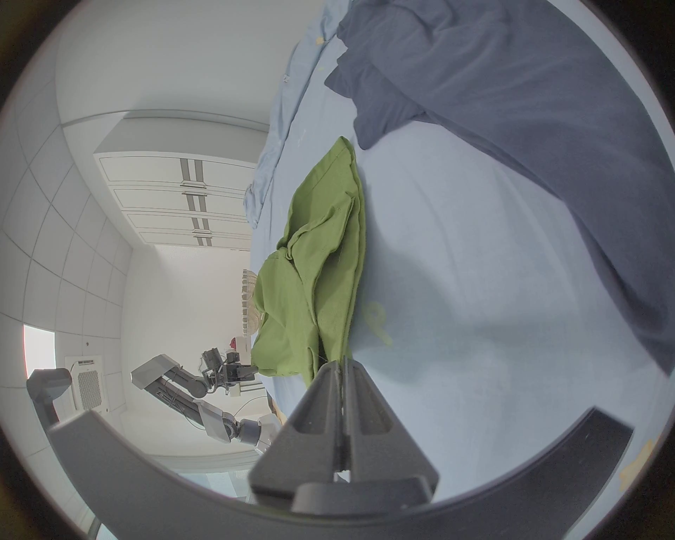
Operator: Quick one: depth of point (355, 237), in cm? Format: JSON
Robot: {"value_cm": 15.4}
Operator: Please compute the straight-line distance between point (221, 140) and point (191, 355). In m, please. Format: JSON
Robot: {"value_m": 3.306}
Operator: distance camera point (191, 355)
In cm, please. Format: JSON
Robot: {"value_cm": 248.1}
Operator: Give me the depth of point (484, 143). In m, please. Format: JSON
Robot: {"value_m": 0.067}
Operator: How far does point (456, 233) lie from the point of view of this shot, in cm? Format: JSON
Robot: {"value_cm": 9.3}
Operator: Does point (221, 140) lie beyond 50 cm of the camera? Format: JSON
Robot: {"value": true}
